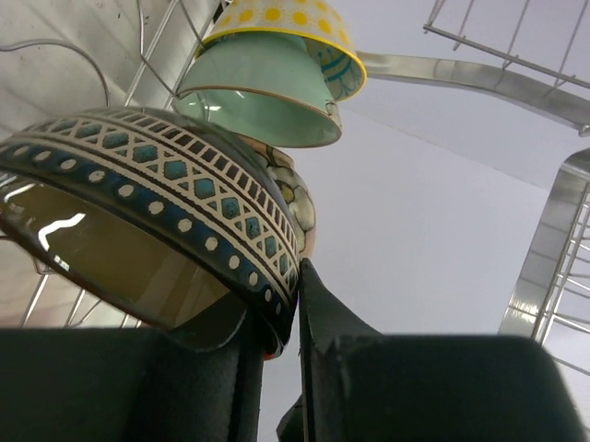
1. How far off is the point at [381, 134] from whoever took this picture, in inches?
33.1 inches
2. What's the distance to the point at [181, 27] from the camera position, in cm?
27.6 centimeters
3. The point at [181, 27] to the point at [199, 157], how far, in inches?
8.9 inches
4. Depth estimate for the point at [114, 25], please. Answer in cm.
21.0 centimeters
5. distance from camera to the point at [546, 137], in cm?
64.7 centimeters
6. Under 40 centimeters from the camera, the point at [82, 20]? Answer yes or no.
Yes
